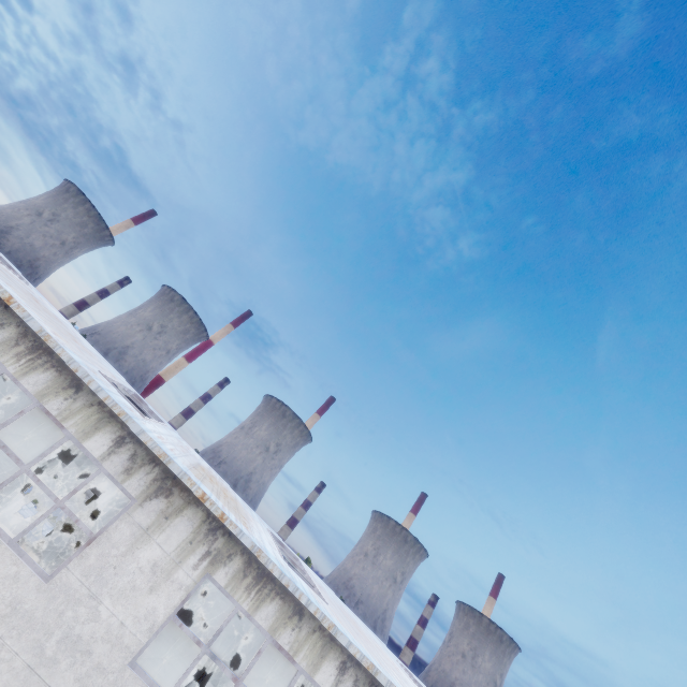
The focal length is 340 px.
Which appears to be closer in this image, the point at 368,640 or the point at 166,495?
the point at 166,495

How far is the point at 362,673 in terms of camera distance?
347 inches

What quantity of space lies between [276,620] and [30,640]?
16.3 ft

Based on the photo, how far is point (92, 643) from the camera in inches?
283

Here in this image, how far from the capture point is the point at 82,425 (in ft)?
27.4

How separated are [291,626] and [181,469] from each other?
4.78 meters

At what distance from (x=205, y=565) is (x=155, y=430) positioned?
3.98 metres

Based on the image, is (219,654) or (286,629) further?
(219,654)

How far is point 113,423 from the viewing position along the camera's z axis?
28.2 ft

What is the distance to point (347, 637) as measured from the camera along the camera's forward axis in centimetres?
863

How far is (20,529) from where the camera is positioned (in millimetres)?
20594

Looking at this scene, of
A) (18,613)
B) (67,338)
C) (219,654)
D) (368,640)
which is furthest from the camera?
(219,654)

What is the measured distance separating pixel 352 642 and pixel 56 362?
10.2 meters

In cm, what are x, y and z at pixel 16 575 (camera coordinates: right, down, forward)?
(-675, 480, 709)

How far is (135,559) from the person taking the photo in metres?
7.89

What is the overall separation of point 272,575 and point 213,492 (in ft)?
8.98

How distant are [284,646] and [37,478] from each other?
7051 millimetres

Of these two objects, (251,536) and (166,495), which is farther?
(251,536)

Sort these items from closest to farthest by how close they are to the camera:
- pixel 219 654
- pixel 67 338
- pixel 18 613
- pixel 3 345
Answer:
pixel 18 613, pixel 3 345, pixel 67 338, pixel 219 654

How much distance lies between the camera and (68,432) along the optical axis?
8.26 m

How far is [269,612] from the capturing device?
8.52 meters

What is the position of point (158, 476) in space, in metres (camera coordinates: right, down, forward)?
(-4.63, 3.32, 8.59)

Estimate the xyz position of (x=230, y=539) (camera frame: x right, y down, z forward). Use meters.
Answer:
(-2.87, 4.97, 8.72)
